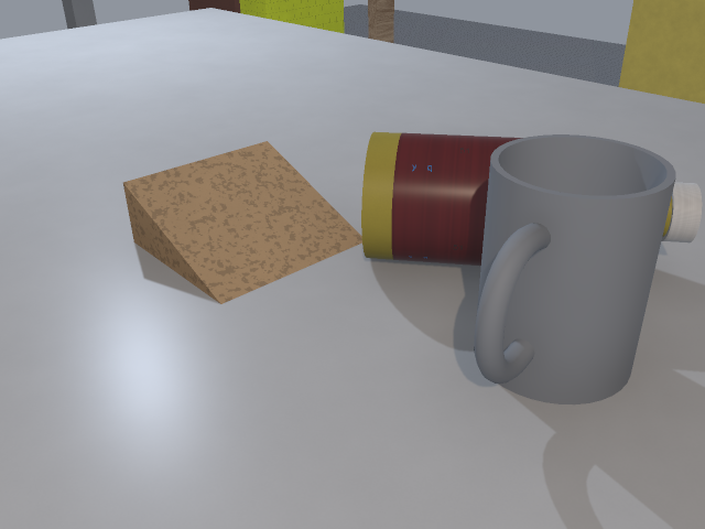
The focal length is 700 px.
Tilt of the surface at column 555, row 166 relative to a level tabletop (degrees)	90 degrees
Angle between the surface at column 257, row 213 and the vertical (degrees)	68 degrees
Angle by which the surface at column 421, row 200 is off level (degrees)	67 degrees
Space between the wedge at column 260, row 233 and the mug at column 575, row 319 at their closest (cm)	10 cm
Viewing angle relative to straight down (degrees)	61 degrees
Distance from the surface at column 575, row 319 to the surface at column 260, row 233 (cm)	19 cm
